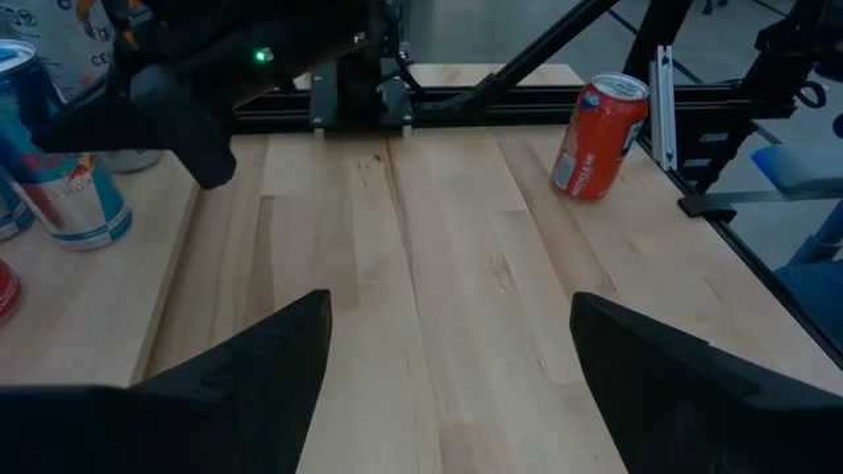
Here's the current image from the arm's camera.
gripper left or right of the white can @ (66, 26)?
right
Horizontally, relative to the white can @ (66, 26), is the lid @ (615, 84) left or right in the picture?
right
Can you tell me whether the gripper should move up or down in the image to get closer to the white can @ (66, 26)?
up
